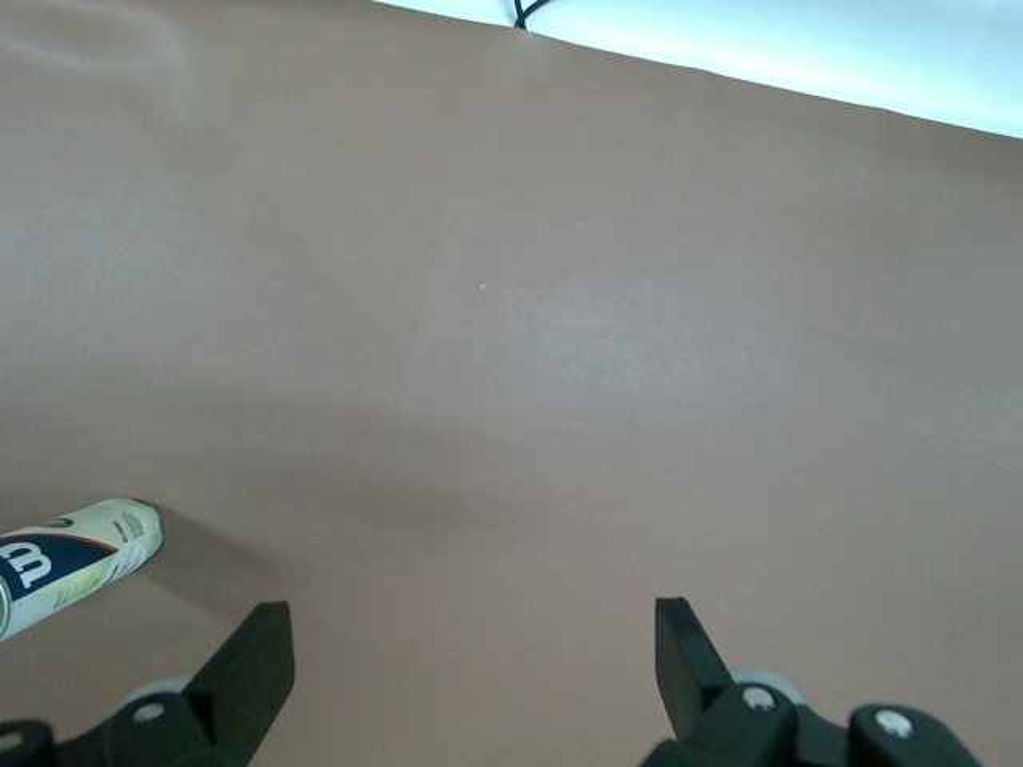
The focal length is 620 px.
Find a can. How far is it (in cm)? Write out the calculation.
Location: (61, 560)
Opposite edges: (50, 520), (88, 593)
Size in pixels = sqrt((88 - 50)^2 + (593 - 520)^2) = 82 px
Actual size: about 6.8 cm
Depth = focal length * actual size / size in pixels = 620 * 6.8 / 82 = 51.4 cm
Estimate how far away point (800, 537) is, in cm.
64.3
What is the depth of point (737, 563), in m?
0.643
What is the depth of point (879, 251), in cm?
63.9
